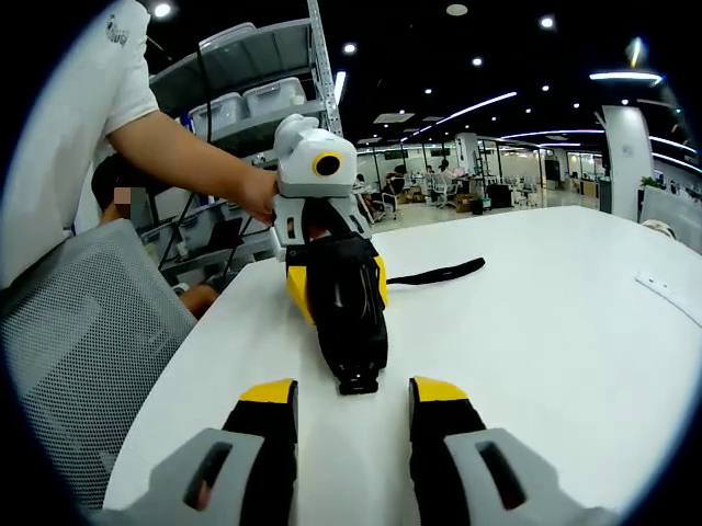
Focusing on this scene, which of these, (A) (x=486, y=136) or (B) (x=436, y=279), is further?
(A) (x=486, y=136)

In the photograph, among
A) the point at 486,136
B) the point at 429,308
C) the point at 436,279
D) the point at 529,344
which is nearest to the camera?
the point at 529,344

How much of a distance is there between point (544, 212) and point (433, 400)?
0.719m

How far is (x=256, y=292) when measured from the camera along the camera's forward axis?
0.320m

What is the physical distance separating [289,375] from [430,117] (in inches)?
234.60

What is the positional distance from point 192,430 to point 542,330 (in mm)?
269

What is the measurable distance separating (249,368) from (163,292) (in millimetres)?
189

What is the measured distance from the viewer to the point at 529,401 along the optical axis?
0.291 feet

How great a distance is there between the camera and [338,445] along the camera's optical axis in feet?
0.319

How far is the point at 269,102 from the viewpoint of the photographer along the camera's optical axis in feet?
2.801

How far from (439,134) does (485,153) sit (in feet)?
4.236

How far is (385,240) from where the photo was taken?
44.7 centimetres

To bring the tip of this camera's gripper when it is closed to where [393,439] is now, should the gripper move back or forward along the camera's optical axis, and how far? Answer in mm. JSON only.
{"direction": "back", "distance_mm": 30}

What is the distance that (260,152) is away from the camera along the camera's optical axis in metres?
1.329

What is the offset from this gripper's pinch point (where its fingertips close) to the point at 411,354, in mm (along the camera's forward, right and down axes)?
(29, 37, -3)

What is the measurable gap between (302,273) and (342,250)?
5.6cm

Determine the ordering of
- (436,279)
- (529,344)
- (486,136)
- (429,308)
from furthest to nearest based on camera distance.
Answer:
(486,136) > (436,279) > (429,308) > (529,344)

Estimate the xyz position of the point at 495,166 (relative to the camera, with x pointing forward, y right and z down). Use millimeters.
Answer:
(4543, 3458, -2598)

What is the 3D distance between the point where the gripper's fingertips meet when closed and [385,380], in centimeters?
2.1

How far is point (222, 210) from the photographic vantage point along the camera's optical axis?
3.618ft

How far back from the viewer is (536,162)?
13.317 feet

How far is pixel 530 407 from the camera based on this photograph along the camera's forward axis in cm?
8.5

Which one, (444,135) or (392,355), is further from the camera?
(444,135)

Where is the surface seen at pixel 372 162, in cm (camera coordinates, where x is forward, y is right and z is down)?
(522.3, 43.3, -264.7)

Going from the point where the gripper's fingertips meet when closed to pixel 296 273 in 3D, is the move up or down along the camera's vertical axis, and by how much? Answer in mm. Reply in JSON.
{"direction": "up", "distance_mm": 60}

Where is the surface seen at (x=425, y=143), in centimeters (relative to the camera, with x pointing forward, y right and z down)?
(506.0, 178.0, -325.3)

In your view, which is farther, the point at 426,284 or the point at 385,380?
the point at 426,284
